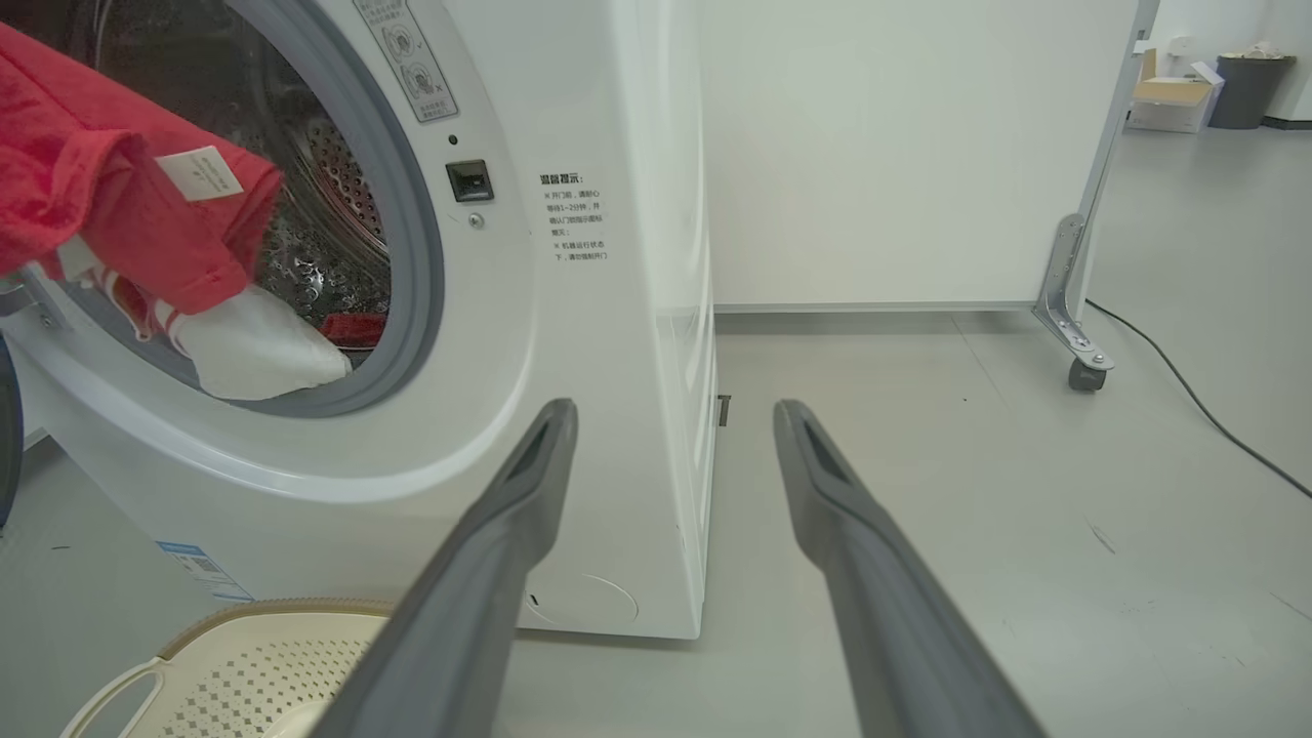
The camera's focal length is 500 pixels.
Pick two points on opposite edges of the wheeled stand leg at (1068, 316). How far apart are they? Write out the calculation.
Real size ~ 24.3 cm
Edge pixels: (1054, 243), (1084, 391)
Apparent size = sqrt((1084 - 1054)**2 + (391 - 243)**2) = 151 px
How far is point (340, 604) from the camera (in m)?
0.428
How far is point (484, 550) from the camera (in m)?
0.075
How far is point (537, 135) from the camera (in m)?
0.236
